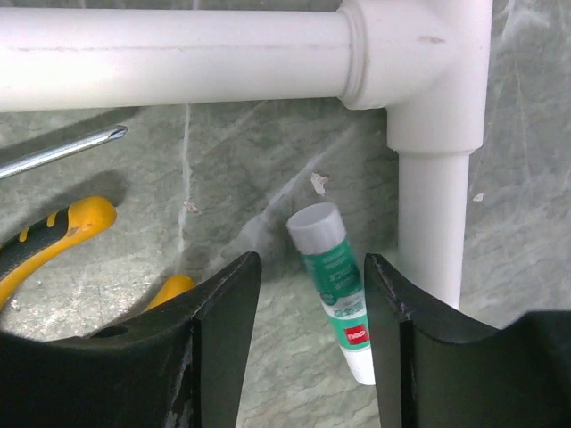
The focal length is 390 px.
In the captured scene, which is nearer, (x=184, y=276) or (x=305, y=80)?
(x=305, y=80)

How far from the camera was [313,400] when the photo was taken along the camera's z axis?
0.600ft

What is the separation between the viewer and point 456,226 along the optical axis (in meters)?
0.137

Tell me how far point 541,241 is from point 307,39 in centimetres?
15.7

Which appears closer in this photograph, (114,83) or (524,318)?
(524,318)

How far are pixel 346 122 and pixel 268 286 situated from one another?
0.239 ft

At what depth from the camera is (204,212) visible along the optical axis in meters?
0.146

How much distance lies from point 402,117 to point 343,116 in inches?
1.02

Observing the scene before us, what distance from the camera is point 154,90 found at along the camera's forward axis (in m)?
0.111

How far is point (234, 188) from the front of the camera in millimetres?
145

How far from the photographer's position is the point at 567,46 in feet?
0.509

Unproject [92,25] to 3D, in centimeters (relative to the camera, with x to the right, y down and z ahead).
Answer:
(-4.9, -4.8, 10.3)

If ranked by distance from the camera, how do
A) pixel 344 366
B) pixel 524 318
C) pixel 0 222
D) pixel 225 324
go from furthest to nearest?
1. pixel 344 366
2. pixel 0 222
3. pixel 225 324
4. pixel 524 318

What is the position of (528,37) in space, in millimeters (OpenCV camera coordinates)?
(102, -74, 151)

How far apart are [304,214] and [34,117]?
0.297 feet

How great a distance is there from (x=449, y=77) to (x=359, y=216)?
0.065 meters

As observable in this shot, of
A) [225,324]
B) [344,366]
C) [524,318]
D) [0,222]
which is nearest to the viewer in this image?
[524,318]

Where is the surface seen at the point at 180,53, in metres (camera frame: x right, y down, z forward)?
(-0.028, -0.043, 0.107)

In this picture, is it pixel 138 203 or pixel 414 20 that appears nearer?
pixel 414 20

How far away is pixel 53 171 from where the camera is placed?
13.2 centimetres

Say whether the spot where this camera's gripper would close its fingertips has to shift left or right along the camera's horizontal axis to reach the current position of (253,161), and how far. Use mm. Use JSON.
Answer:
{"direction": "left", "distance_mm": 22}

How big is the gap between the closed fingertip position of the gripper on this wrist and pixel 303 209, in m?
0.021

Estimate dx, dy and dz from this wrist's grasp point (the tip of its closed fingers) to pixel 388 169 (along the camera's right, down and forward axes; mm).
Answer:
(32, -36, 6)

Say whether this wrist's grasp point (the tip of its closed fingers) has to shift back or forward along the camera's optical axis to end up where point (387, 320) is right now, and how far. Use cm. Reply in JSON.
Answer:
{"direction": "back", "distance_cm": 6.1}

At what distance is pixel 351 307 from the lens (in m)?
0.144

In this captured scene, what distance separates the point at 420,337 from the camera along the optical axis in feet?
0.211

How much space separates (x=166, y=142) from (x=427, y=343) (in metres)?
0.112
